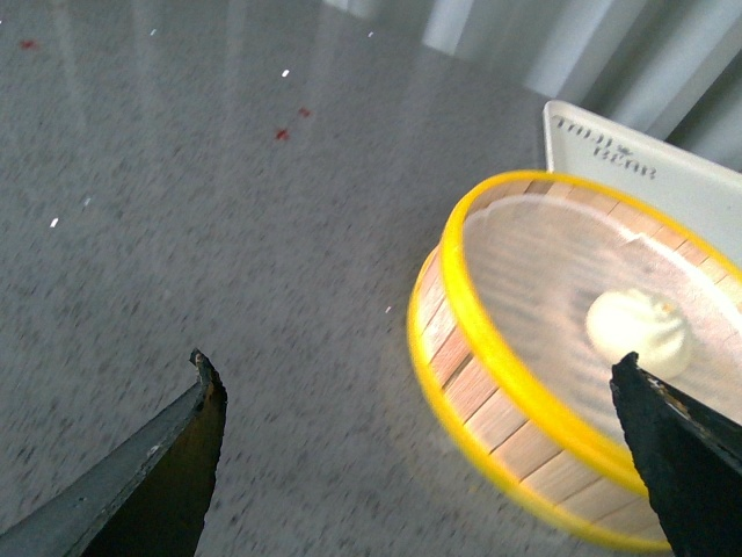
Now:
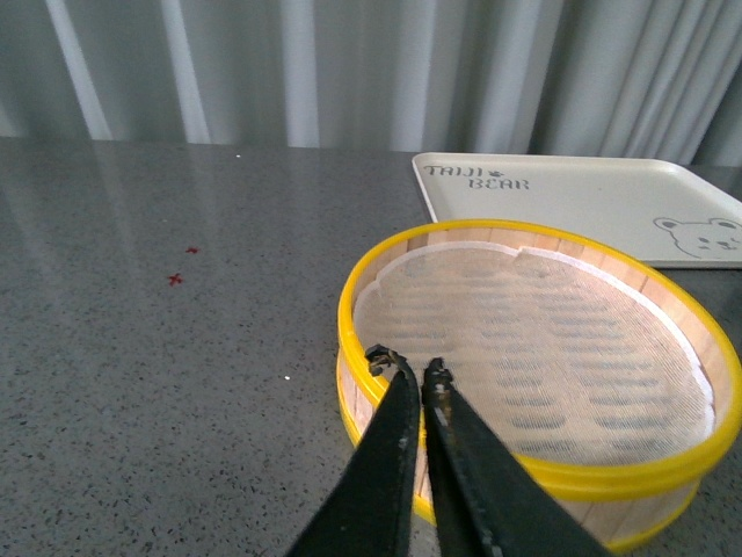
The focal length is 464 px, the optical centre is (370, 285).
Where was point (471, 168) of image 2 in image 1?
[601, 135]
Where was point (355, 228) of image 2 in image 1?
[468, 151]
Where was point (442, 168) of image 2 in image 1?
[572, 124]
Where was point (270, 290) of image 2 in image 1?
[370, 180]
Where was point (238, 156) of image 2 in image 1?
[370, 34]
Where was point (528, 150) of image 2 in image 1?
[666, 139]
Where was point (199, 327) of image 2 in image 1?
[295, 189]
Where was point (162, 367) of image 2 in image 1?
[252, 213]
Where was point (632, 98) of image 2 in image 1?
out of view
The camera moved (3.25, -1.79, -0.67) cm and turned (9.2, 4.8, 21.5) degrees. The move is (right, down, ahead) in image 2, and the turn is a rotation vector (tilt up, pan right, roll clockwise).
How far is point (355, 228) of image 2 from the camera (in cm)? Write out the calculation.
In image 1: (468, 151)
Lens distortion: small
Without the rotation = (468, 151) rotated by (-9.2, -4.8, -21.5) degrees = (386, 210)
Shift in x = 386 - 355 = 31 px
Pixels from centre = 386 - 370 = 16 px
Depth = (focal length × move right - pixels from centre × move ahead) / shift = (464 × 3.25 - 16 × (-0.67)) / 31 = (1508 - (-10.72)) / 31 = 1518.72 / 31 = 49.0 cm
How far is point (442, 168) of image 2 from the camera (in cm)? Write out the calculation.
In image 1: (572, 124)
Lens distortion: small
Without the rotation = (572, 124) rotated by (-9.2, -4.8, -21.5) degrees = (466, 155)
Shift in x = 466 - 442 = 24 px
Pixels from centre = 466 - 370 = 96 px
Depth = (focal length × move right - pixels from centre × move ahead) / shift = (464 × 3.25 - 96 × (-0.67)) / 24 = (1508 - (-64.32)) / 24 = 1572.32 / 24 = 65.5 cm
